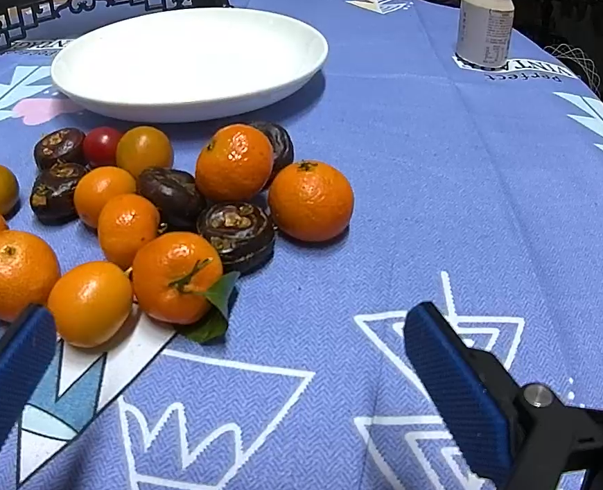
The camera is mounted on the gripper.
> which one is more distant point (511, 289) or point (39, 319)
Use a full sentence.
When point (511, 289) and point (39, 319) are compared by camera distance, the farther is point (511, 289).
> How far is point (363, 425) from me, looking through this camera? Use a full sentence.
Point (363, 425) sits 158 millimeters from the camera.
> Ranking point (267, 275) and point (245, 484) by distance from the camera, which comes out farther? Use a full sentence.
Of point (267, 275) and point (245, 484), the more distant from the viewpoint is point (267, 275).
